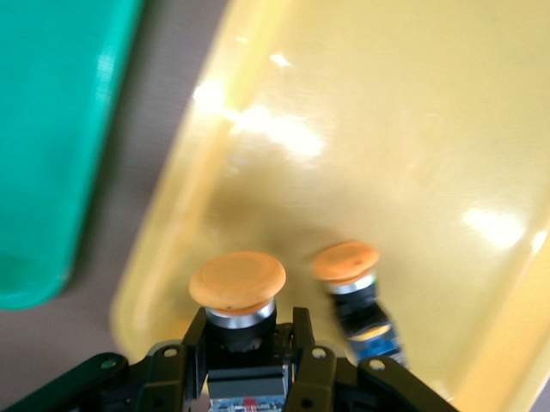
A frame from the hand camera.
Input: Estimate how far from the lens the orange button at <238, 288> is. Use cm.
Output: 13.3
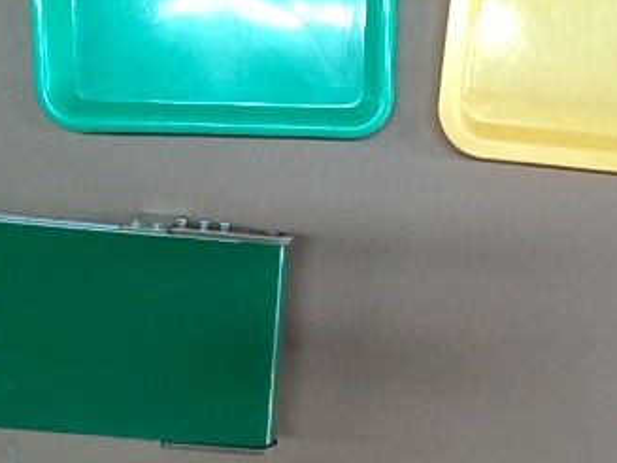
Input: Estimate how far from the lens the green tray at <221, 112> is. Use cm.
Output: 54.7
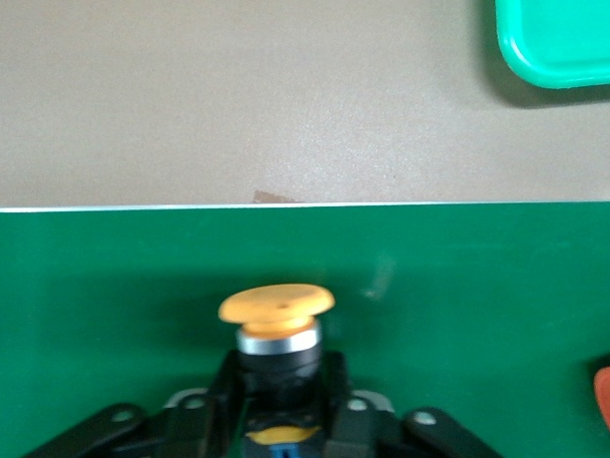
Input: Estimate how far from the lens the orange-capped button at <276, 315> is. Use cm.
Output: 12.9
